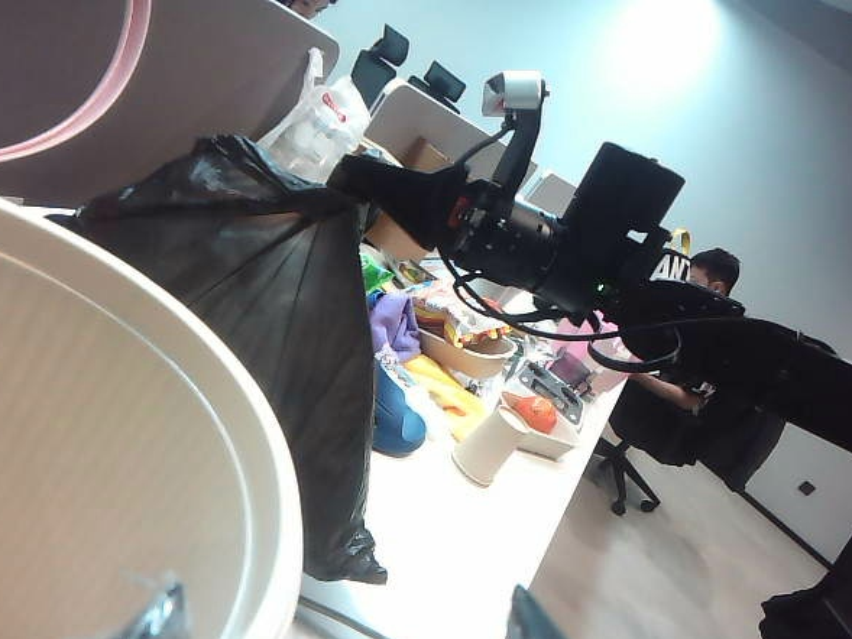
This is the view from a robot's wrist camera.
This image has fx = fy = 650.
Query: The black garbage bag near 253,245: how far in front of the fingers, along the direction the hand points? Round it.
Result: 15 in
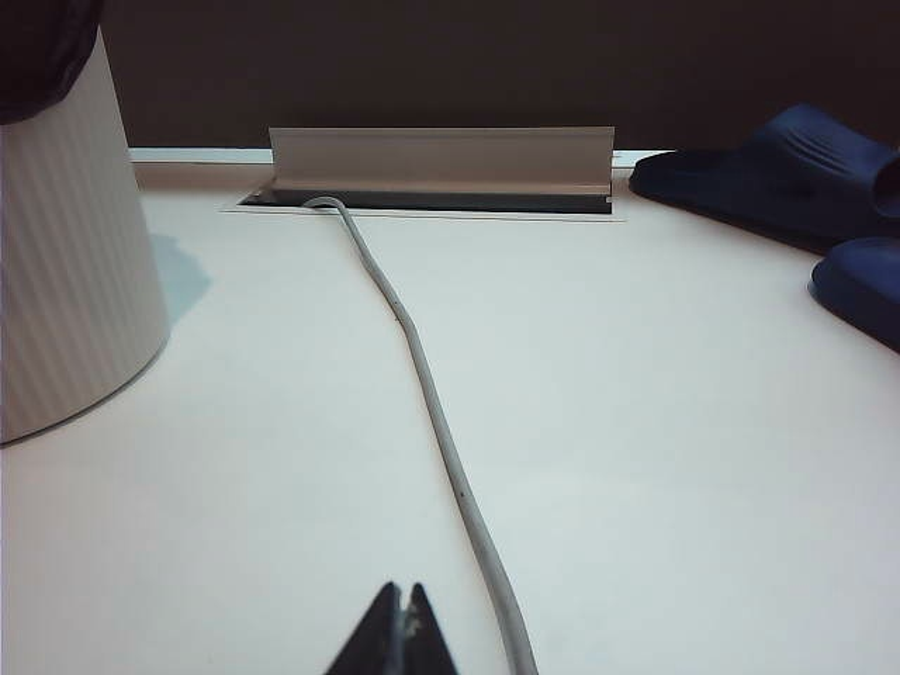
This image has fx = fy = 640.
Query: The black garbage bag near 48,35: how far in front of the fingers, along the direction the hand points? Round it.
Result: 10 in
